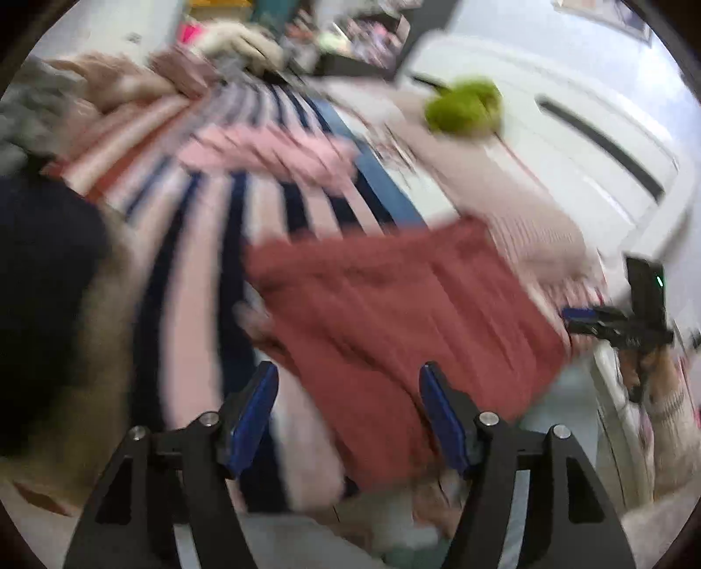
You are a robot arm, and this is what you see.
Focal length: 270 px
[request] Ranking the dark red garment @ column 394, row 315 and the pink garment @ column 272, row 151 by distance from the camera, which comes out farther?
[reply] pink garment
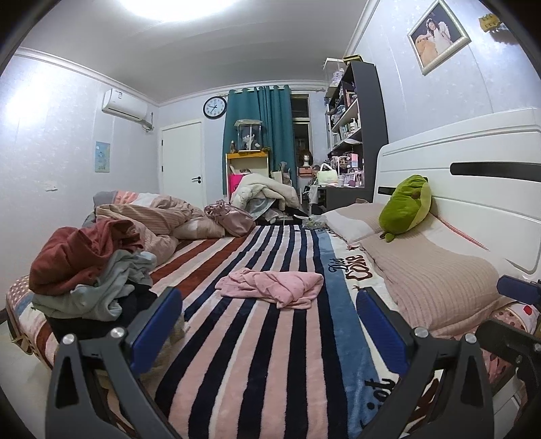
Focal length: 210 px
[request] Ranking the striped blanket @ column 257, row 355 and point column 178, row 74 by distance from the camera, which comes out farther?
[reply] point column 178, row 74
